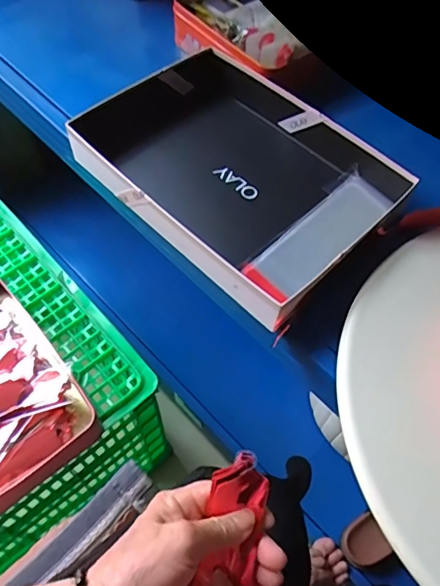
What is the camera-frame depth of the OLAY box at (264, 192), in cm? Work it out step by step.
Edges: (139, 80), (343, 258)
True size across the view ≈ 29.6 cm
Apparent size = √((343 - 139)² + (258 - 80)²) = 271 px
Focal length ≈ 490 px
Depth = focal length × true size / apparent size = 490 × 29.6 / 271 = 53.5 cm
